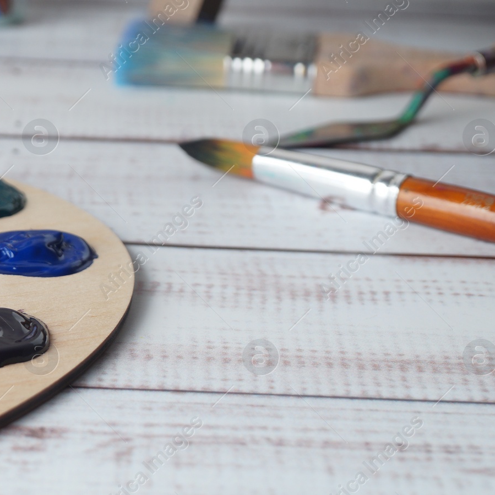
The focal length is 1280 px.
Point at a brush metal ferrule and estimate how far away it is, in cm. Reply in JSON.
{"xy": [330, 180], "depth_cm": 35.6}
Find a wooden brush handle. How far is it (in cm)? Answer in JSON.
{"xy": [419, 65], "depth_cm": 46.4}
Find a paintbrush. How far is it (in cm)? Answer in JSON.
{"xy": [334, 63], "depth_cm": 45.5}
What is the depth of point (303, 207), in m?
0.363
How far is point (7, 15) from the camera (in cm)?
53.4
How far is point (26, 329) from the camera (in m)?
0.286
